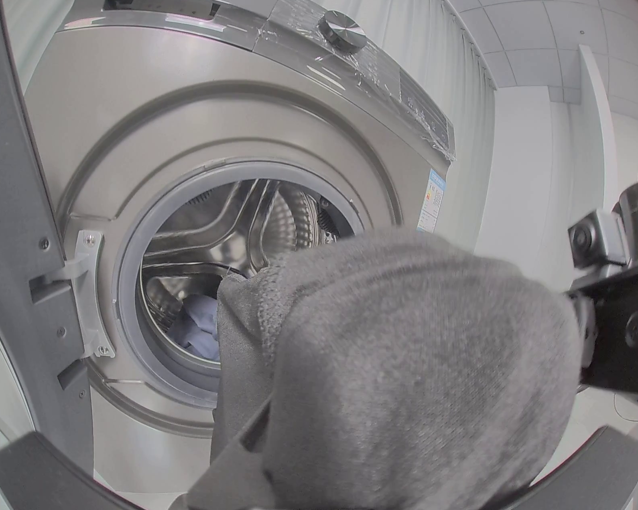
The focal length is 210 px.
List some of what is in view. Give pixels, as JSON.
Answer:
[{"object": "grey garment", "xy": [413, 361]}]

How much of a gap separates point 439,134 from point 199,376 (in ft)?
1.791

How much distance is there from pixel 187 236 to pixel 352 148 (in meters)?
0.382

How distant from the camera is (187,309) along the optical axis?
371mm

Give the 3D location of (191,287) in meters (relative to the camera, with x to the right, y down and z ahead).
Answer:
(-0.308, 0.075, 0.450)

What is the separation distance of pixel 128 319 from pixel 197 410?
0.163 m

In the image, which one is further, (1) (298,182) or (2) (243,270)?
(2) (243,270)

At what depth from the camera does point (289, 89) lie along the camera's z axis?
17.5 centimetres

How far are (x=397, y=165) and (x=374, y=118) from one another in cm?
7.4

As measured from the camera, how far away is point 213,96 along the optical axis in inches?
5.87

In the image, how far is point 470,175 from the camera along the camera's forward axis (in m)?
1.612

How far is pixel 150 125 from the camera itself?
13.0 cm

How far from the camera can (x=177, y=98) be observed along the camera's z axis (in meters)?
0.131

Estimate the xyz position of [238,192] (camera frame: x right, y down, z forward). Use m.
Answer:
(-0.183, -0.146, 0.452)

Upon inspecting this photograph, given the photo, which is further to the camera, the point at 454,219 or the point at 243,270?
the point at 454,219

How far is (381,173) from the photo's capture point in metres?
0.269

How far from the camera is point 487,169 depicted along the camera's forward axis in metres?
1.924

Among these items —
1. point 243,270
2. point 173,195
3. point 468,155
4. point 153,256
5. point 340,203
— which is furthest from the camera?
point 468,155
